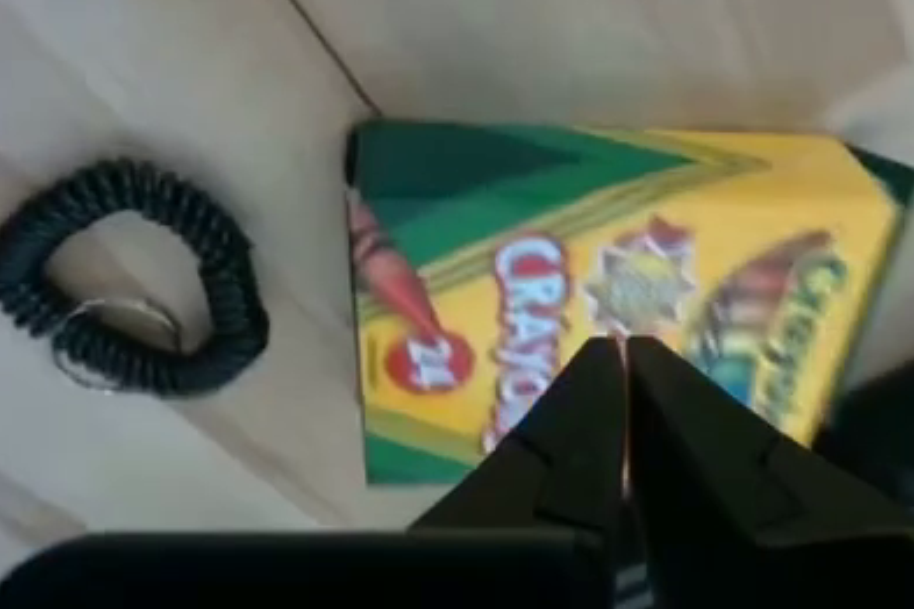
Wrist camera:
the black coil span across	2.0 in.
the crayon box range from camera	5.3 in.
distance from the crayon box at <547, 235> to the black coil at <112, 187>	3.2 in.
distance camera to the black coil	5.5 in.
